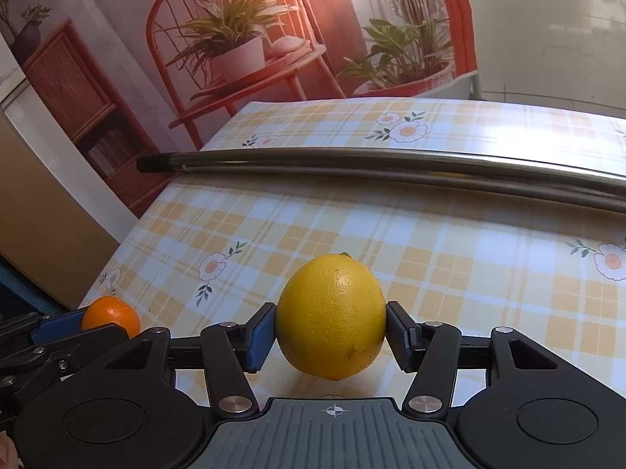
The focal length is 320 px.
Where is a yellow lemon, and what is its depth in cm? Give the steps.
Pixel: (332, 311)
Edges: (277, 311), (385, 322)
Size in the image = √((385 − 277)² + (322 − 311)²) = 109 px
Physical size ≈ 4.5 cm
Distance from the camera = focal length × physical size ÷ size in the image = 320 × 4.5 ÷ 109 = 13.2 cm
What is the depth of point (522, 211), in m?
0.207
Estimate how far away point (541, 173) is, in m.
0.191
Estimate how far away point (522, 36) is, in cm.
85.8
